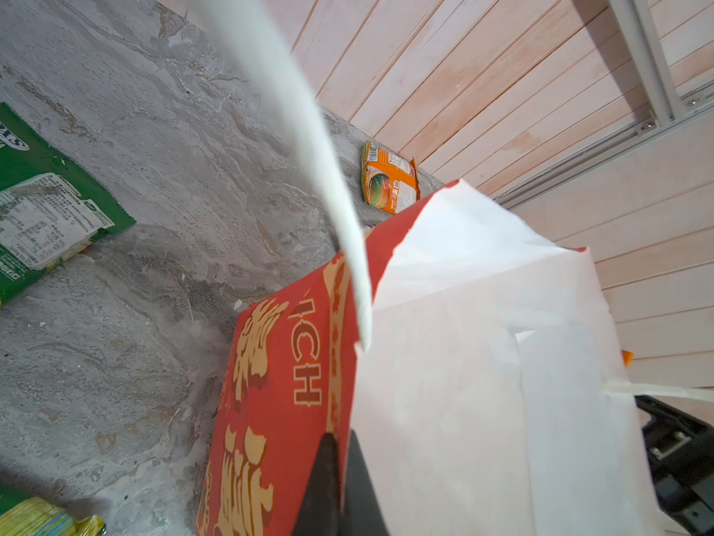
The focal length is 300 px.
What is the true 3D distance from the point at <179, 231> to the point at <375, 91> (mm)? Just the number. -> 407
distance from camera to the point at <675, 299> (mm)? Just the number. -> 578
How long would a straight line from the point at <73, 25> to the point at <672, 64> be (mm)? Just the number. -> 874
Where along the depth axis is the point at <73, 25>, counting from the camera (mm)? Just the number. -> 315
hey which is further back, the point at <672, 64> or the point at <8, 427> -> point at <672, 64>
